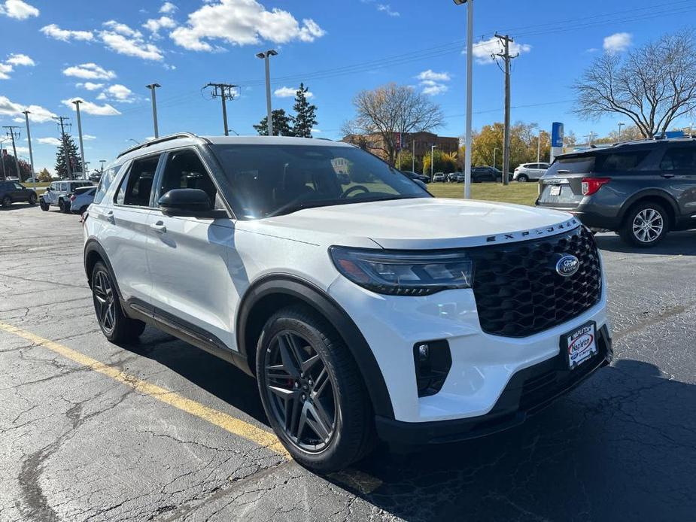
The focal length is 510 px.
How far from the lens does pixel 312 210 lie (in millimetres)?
3076

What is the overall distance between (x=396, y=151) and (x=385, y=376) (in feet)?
251

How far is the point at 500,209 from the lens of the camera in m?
2.97

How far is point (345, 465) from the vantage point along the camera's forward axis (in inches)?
98.0

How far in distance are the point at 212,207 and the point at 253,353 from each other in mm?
976

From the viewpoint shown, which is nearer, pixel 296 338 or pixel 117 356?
pixel 296 338

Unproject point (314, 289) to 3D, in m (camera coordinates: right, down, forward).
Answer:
(-0.16, 0.13, 2.39)

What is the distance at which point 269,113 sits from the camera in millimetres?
28047

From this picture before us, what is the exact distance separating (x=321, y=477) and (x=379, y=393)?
76cm

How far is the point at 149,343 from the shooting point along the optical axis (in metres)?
5.00

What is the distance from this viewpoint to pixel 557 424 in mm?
3113

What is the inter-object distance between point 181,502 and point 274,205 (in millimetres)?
1706

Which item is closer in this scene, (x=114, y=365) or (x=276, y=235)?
(x=276, y=235)

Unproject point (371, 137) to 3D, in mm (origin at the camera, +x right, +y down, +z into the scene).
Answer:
(3506, -18605, 76312)

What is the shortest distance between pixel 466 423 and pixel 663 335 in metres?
3.37

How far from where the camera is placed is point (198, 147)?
3547 millimetres

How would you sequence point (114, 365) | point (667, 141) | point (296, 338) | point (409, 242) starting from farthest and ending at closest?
point (667, 141) → point (114, 365) → point (296, 338) → point (409, 242)

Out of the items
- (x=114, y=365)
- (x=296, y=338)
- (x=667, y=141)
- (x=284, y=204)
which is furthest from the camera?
(x=667, y=141)

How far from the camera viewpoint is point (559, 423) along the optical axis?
312 centimetres

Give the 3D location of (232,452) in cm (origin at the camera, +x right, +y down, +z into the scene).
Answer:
(-67, 111, 294)

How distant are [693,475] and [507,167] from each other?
40.0m

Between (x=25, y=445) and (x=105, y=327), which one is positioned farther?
(x=105, y=327)

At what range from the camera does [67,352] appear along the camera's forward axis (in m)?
4.75
